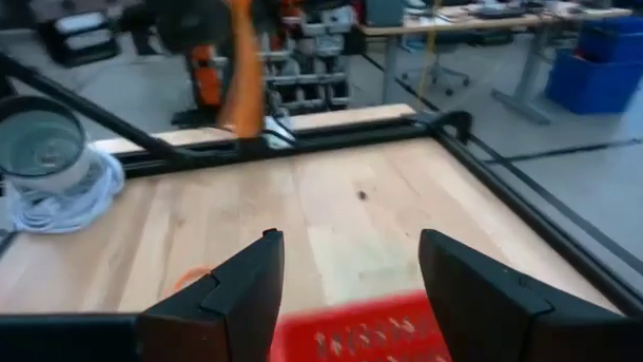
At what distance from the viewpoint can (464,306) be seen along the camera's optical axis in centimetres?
7.9

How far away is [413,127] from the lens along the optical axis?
704mm

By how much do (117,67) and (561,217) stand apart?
4331 millimetres

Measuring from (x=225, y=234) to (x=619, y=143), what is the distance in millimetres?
2943

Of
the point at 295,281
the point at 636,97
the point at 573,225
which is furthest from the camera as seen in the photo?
the point at 636,97

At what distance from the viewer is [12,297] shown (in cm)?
39.9

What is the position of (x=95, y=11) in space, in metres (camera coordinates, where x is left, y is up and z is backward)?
(0.116, 0.087, -0.172)

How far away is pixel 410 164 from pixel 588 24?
3042 mm

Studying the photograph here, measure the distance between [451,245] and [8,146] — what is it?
573 mm

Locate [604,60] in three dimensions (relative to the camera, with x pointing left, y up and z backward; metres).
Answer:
(-2.135, 0.906, -2.570)

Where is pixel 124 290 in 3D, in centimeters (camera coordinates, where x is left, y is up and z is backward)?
(23.7, -13.2, -40.3)

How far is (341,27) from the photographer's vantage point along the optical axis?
2095 millimetres

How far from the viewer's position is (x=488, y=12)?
2313 mm

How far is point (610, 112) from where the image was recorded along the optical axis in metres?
2.77

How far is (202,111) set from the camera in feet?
8.29

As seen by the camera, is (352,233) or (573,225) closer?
(352,233)

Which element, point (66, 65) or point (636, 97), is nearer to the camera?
point (66, 65)

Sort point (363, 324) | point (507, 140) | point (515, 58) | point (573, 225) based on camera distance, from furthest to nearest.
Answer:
1. point (515, 58)
2. point (507, 140)
3. point (573, 225)
4. point (363, 324)

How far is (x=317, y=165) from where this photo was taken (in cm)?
62.7

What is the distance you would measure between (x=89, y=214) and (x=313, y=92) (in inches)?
75.86

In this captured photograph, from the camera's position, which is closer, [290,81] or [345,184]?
[345,184]

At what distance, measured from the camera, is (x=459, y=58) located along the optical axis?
4067 mm

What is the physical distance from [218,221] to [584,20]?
110.08 inches
